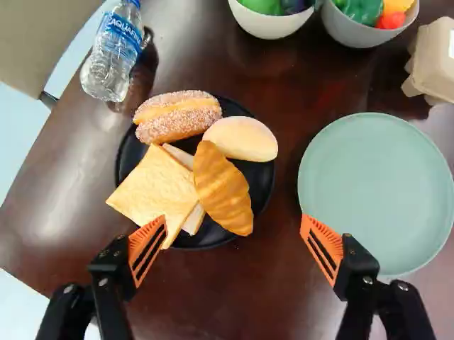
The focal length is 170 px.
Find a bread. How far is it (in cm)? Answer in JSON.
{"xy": [245, 138], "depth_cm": 23.7}
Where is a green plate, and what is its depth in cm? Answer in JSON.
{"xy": [376, 180], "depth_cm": 27.6}
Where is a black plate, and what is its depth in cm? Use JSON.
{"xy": [259, 173], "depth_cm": 27.9}
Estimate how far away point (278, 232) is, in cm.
27.3
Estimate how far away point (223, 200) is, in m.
0.21
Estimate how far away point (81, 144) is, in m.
0.30
